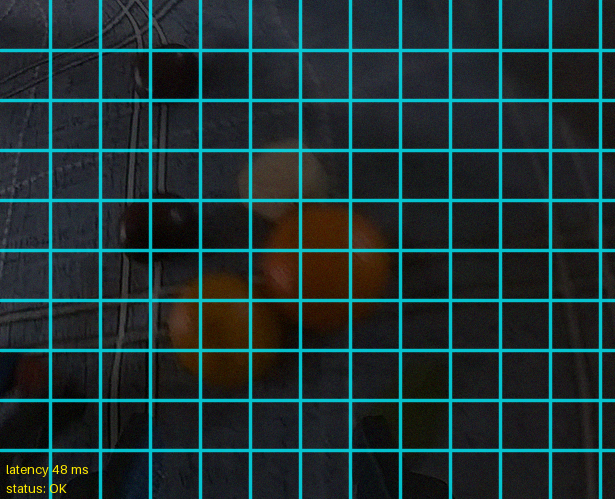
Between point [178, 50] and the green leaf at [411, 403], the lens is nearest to the green leaf at [411, 403].
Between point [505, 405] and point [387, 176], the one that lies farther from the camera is point [387, 176].
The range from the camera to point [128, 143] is 231 mm.
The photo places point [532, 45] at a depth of 194 mm.
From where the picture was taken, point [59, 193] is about 232 mm away.
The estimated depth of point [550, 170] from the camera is 167 mm.
